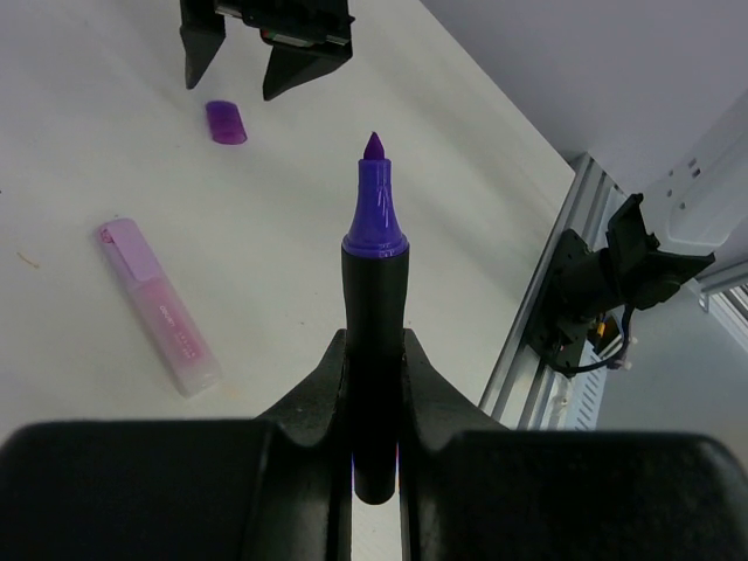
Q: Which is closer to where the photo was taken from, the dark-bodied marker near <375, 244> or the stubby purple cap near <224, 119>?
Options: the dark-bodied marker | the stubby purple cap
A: the dark-bodied marker
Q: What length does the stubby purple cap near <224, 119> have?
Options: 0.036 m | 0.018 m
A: 0.036 m
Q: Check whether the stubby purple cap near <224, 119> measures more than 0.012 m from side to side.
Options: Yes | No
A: Yes
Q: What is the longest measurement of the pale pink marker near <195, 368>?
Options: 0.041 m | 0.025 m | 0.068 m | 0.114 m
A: 0.114 m
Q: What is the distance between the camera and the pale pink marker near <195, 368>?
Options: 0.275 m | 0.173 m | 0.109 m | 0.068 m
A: 0.275 m
